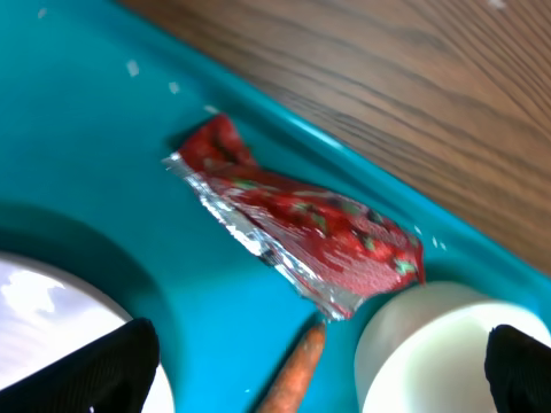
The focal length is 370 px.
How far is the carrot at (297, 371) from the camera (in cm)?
21.0
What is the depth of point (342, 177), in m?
0.197
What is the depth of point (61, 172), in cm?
16.5
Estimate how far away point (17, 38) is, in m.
0.147
